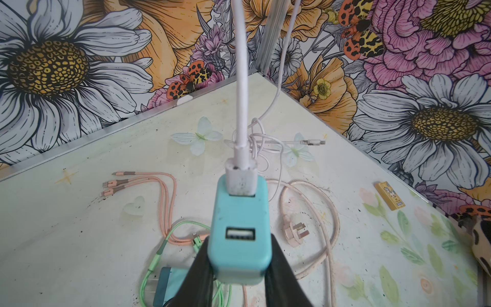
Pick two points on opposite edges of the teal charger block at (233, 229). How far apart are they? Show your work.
Actual span ≈ 2.5 cm
Edge pixels: (211, 228), (270, 231)
Span in pixels = sqrt((270 - 211)^2 + (231 - 228)^2) = 59 px
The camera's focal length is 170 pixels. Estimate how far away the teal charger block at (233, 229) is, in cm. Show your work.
Depth = focal length * actual span / span in pixels = 170 * 2.5 / 59 = 7.2 cm
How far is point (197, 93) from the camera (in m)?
0.526
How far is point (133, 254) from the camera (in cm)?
26.5
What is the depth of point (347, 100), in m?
0.530
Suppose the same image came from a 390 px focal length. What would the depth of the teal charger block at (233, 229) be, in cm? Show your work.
Depth = focal length * actual span / span in pixels = 390 * 2.5 / 59 = 16.5 cm
